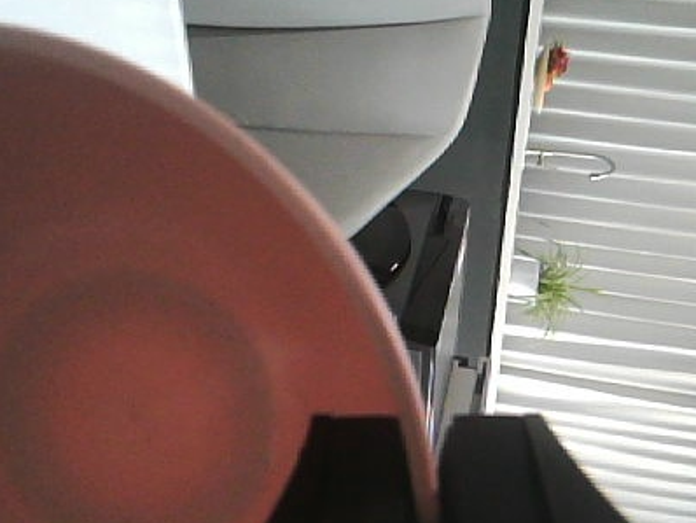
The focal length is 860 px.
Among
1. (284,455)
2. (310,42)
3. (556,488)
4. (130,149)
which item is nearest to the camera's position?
(556,488)

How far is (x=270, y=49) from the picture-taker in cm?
107.2

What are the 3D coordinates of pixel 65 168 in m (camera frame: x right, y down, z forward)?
(-0.049, -0.016, 0.156)

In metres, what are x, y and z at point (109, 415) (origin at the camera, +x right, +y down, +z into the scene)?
(-0.048, 0.031, 0.179)

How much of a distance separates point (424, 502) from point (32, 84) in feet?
0.291

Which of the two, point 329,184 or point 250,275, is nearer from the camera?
point 250,275

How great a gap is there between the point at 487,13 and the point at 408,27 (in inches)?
4.08

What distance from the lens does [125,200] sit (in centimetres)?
16.1

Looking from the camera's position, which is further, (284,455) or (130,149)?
(284,455)

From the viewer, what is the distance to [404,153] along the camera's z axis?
1.105 meters

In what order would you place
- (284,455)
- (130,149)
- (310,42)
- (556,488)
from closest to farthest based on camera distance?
(556,488) < (130,149) < (284,455) < (310,42)

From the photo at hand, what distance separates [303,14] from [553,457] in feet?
3.259

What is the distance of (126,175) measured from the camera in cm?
15.6

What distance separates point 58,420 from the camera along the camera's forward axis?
181 millimetres

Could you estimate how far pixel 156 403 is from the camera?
0.178 m

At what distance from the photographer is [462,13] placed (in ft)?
3.483

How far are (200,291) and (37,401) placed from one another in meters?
0.041

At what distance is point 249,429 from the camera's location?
0.575 feet

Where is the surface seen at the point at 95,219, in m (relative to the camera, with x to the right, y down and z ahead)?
(-0.047, -0.008, 0.166)

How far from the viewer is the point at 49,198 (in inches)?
6.38

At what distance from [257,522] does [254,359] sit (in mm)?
31

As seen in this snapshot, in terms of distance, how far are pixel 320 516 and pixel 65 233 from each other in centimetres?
9.5

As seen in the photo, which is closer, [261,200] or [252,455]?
[261,200]
